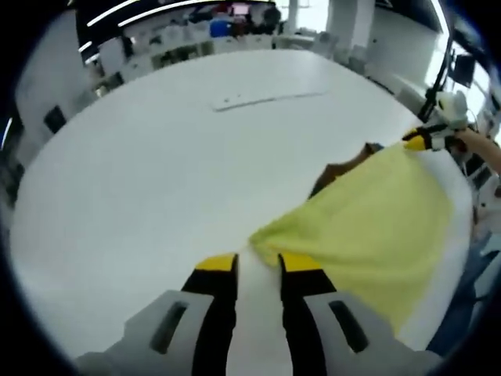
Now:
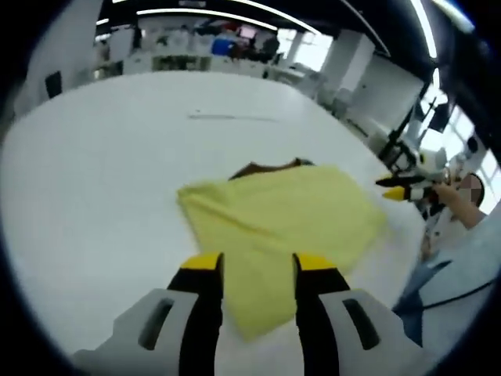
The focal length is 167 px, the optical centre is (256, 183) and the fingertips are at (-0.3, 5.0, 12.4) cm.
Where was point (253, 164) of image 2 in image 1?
[330, 165]
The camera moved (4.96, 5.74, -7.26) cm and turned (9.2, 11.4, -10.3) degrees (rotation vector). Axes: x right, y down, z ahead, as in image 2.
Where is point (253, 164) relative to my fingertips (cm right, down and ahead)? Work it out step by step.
Same point in image 1: (330, 165)
Lens distortion: small
Without the rotation = (330, 165) rotated by (-9.2, -11.4, 10.3) degrees = (293, 202)
Disparity in x = 293 - 253 = 40 px
Pixels from centre = 293 - 256 = 37 px
Depth = (focal length * move right - pixels from centre * move ahead) / disparity = (167 * 4.96 - 37 * (-7.26)) / 40 = (828.32 - (-268.62)) / 40 = 1096.94 / 40 = 27.4 cm
Right of the camera = (x - centre x) * depth / focal length = (253 - 256) * 27.4 / 167 = -0.5 cm
Down from the camera = (y - centre y) * depth / focal length = (164 - 183) * 27.4 / 167 = -3.1 cm
Offset = (right, down, depth) - fingertips = (-0.5, -3.1, 27.4) - (-0.3, 5.0, 12.4) = (-0.2, -8.1, 15.0) cm
Would closing now pinch that exact spot? no
